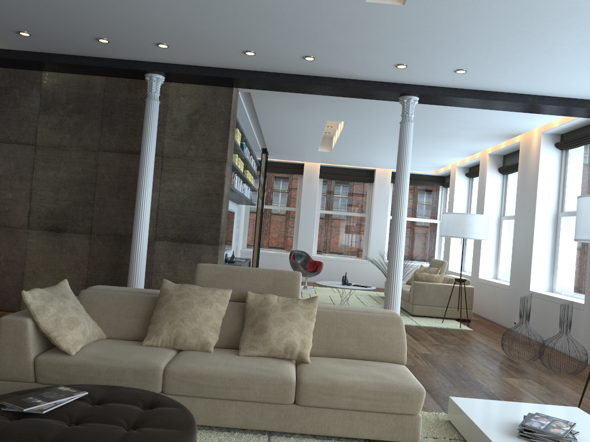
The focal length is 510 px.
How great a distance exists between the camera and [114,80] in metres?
6.13

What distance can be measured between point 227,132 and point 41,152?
224 cm

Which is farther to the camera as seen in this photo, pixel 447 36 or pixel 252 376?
pixel 447 36

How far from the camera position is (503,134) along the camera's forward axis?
781 cm

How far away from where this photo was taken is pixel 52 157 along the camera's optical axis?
611 cm

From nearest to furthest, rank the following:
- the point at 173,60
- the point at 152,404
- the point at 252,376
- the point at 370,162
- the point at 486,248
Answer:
the point at 152,404, the point at 252,376, the point at 173,60, the point at 486,248, the point at 370,162

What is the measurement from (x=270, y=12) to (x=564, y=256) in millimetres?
5498

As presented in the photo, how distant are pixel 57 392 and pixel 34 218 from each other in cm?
427

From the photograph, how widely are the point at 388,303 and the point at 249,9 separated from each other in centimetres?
344

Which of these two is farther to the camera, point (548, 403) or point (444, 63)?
point (444, 63)

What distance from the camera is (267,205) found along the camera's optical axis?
1326 centimetres

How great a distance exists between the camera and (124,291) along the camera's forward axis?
3792mm

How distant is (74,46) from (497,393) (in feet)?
17.6

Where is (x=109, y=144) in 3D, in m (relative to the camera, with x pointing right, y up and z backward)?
(-2.22, 0.91, -6.12)

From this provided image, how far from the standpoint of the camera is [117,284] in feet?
20.0

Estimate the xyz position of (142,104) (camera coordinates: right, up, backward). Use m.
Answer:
(-1.83, 1.40, -6.13)

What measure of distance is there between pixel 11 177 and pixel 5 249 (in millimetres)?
861

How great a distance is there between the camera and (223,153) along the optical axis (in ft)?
20.1

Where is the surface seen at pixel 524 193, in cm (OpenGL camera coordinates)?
(355, 42, -792)

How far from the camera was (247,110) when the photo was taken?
7915mm

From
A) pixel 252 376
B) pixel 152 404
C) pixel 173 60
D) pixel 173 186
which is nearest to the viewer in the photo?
pixel 152 404

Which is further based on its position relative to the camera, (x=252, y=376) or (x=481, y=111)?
(x=481, y=111)

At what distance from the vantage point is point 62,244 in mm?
6088
